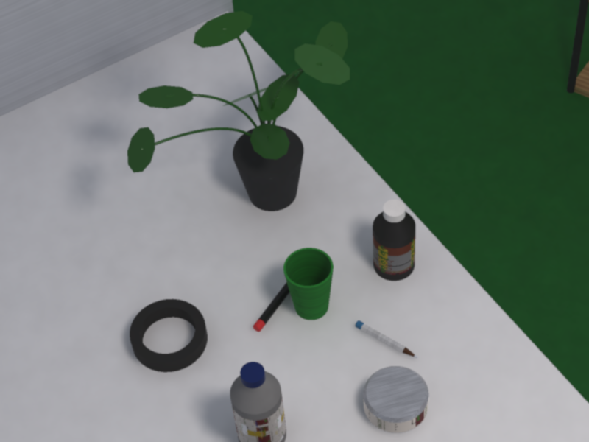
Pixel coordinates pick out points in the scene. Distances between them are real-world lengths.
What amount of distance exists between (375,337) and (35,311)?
48.4 cm

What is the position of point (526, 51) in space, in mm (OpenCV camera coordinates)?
(549, -399, 3029)

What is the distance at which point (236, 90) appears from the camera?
2.072 metres

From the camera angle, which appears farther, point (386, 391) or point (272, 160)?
point (272, 160)

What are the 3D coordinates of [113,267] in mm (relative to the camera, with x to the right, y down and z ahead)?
(-262, 68, 1860)

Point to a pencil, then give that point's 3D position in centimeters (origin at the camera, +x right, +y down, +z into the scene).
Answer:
[383, 338], at (12.2, 16.0, 174.4)

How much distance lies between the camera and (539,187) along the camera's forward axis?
2.767m

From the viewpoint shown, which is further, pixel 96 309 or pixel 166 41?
pixel 166 41

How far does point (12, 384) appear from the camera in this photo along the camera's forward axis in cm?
174.4

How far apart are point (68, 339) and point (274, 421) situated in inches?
13.92

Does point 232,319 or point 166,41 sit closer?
point 232,319

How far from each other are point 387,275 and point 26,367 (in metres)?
0.516

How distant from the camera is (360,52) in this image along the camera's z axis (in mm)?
3060

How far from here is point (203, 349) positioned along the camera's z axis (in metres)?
1.756

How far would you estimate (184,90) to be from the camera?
5.730 feet

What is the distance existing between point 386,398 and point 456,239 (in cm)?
107.7

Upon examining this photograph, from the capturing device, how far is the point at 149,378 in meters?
1.738

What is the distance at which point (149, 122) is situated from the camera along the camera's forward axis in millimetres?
2038
